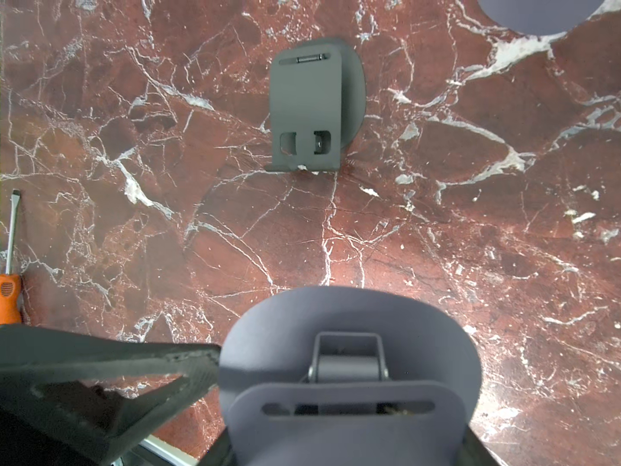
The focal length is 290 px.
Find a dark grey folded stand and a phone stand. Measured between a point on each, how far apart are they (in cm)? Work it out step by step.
Dark grey folded stand: pixel (310, 107), depth ≈ 21.7 cm
Phone stand: pixel (344, 442), depth ≈ 7.5 cm
Difference in the image plane ≈ 15.0 cm
Depth difference = 21.7 - 7.5 = 14.2 cm
Distance = √(difference in the image plane² + depth difference²) = √(15.0² + 14.2²) = 20.7 cm
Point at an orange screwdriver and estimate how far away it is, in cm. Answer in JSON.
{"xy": [7, 293], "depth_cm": 36.3}
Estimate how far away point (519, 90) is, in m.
0.193
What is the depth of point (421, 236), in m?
0.222
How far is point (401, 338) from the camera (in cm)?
8.4
